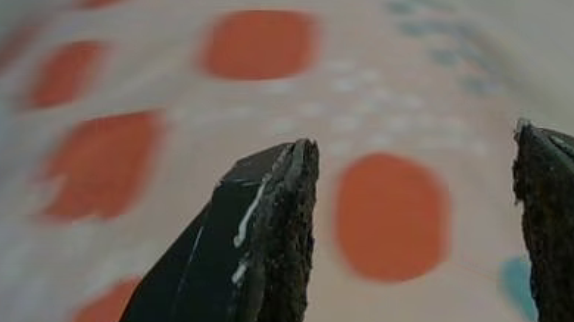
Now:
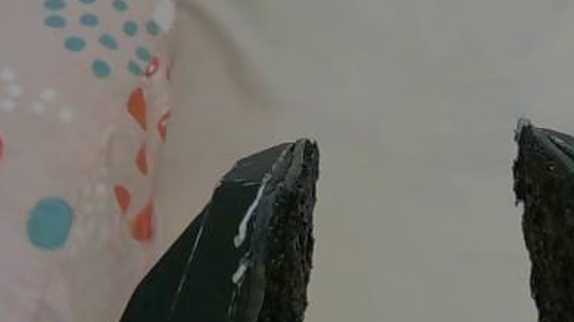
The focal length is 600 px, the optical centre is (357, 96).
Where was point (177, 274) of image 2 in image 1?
on the gripper
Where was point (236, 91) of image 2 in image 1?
[516, 95]
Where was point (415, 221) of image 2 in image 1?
out of view
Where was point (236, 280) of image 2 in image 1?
on the gripper
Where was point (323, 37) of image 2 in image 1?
out of view
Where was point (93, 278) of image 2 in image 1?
out of view
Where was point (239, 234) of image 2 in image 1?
on the gripper
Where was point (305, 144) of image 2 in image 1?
on the gripper
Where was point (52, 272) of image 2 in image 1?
out of view
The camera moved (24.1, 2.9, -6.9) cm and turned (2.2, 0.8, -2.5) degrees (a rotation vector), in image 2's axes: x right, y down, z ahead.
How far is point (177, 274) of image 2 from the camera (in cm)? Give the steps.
In image 1: it moves with the camera, so can't triangulate
Depth by eye: about 6.9 cm
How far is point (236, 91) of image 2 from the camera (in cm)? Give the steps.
In image 1: (516, 95)
Lens distortion: small
Without the rotation = (516, 95) rotated by (-2.2, -0.8, 2.5) degrees = (507, 125)
Shift in x = 507 - 236 = 271 px
Pixels from centre = 507 - 357 = 150 px
Depth = (focal length * move right - pixels from centre * move ahead) / shift = (600 * 24.1 - 150 * (-6.9)) / 271 = (14460 - (-1035)) / 271 = 15495 / 271 = 57.2 cm
